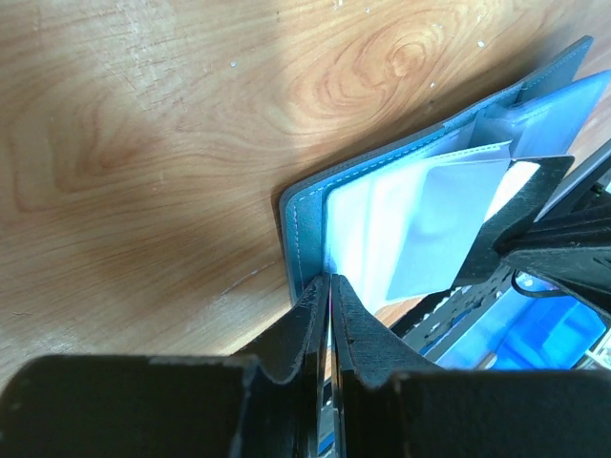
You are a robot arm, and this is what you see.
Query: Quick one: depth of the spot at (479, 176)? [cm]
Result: around 14.0 centimeters
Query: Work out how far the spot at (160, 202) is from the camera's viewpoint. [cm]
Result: around 9.0 centimeters
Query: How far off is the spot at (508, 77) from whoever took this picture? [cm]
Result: around 16.2 centimeters
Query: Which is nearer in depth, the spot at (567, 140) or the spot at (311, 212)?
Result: the spot at (311, 212)
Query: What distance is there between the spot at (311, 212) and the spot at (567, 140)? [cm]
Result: around 12.0 centimeters
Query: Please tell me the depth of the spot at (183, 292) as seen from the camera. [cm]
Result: around 11.0 centimeters
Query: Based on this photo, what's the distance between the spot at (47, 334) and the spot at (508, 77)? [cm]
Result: around 17.6 centimeters
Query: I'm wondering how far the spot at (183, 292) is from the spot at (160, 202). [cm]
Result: around 3.0 centimeters
